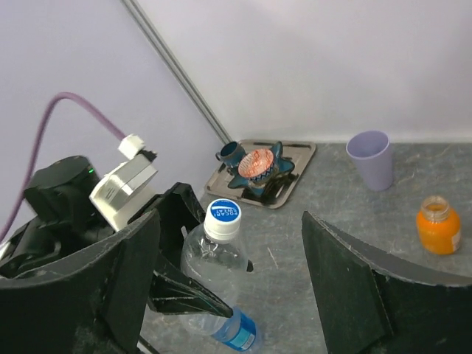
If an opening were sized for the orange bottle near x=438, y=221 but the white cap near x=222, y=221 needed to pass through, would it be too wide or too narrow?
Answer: Too wide
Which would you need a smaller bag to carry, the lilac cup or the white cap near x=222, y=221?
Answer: The white cap
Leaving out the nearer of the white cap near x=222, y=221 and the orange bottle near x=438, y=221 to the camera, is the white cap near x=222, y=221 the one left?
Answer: No
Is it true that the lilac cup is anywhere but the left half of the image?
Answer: Yes
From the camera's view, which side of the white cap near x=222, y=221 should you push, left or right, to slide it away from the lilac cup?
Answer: Right
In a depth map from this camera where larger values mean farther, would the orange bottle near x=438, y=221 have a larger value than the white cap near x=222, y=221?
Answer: Yes
